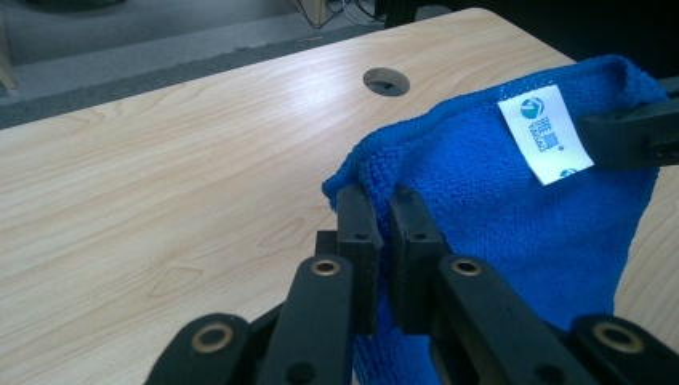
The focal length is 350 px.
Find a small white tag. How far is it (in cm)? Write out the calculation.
Pixel: (534, 111)
Edges: (526, 93), (565, 176)
Size in the image = √((565 − 526)² + (176 − 93)²) = 92 px
Real size ≈ 3.4 cm
Depth = focal length × real size ÷ size in the image = 350 × 3.4 ÷ 92 = 12.9 cm
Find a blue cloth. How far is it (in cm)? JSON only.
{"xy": [550, 231], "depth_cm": 12.7}
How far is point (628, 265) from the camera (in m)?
0.254
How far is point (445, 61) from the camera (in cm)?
39.6
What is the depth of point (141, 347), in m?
0.186
